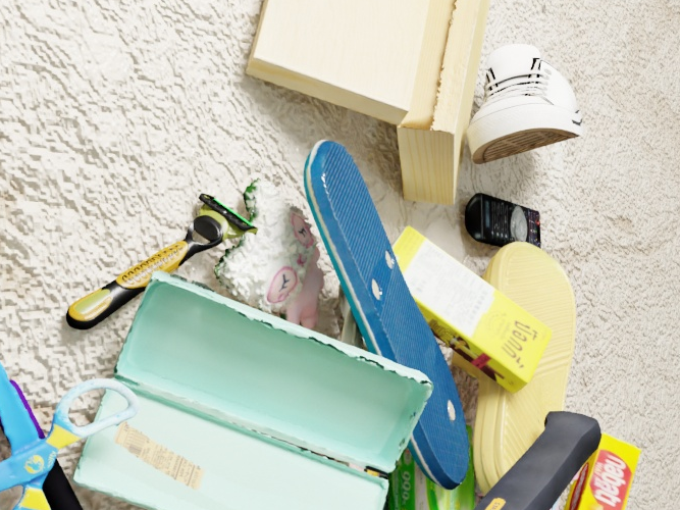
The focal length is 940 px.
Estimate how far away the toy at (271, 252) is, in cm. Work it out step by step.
Edge pixels: (272, 183), (231, 295)
Actual size parallel to the image plane ≈ 8.4 cm
Size in pixels = √((272 − 231)² + (295 − 183)²) = 119 px
Distance = focal length × actual size ÷ size in pixels = 940 × 8.4 ÷ 119 = 66.4 cm
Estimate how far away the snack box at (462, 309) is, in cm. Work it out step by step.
Edge pixels: (393, 248), (540, 359)
Actual size parallel to the image plane ≈ 14.9 cm
Size in pixels = √((540 − 393)² + (359 − 248)²) = 184 px
Distance = focal length × actual size ÷ size in pixels = 940 × 14.9 ÷ 184 = 76.1 cm
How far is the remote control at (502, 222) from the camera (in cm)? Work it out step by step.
Edge pixels: (463, 212), (540, 235)
Actual size parallel to the image plane ≈ 7.8 cm
Size in pixels = √((540 − 463)² + (235 − 212)²) = 80 px
Distance = focal length × actual size ÷ size in pixels = 940 × 7.8 ÷ 80 = 91.7 cm
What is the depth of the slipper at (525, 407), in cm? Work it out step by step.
Edge pixels: (527, 243), (481, 493)
Actual size parallel to the image plane ≈ 22.3 cm
Size in pixels = √((527 − 481)² + (493 − 243)²) = 254 px
Distance = focal length × actual size ÷ size in pixels = 940 × 22.3 ÷ 254 = 82.5 cm
